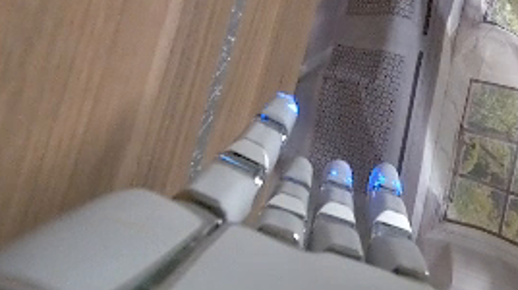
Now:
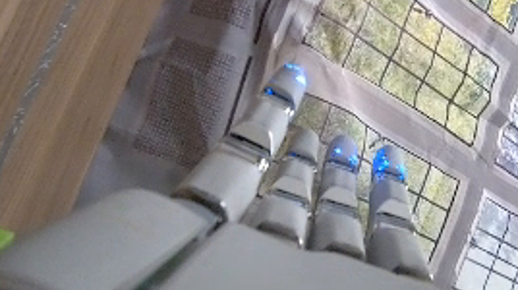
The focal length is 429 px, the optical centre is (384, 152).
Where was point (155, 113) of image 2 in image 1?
[323, 134]
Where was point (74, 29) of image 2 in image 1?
[242, 45]
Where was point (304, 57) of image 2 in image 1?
[488, 38]
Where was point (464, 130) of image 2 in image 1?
out of view
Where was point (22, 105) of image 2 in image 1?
[198, 147]
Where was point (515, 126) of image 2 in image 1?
out of view
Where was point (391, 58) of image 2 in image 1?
out of view
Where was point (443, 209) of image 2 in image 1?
out of view
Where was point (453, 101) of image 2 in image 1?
out of view
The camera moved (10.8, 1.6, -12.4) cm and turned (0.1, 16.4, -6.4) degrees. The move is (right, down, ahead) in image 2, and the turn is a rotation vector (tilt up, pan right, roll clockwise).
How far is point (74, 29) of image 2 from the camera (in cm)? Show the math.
Same point in image 1: (242, 45)
Lens distortion: small, but non-square pixels can throw off triangulation
Estimated depth ~ 40.8 cm
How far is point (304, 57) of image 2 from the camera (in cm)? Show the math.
Same point in image 1: (488, 38)
Lens distortion: small, but non-square pixels can throw off triangulation
Estimated depth ~ 64.8 cm
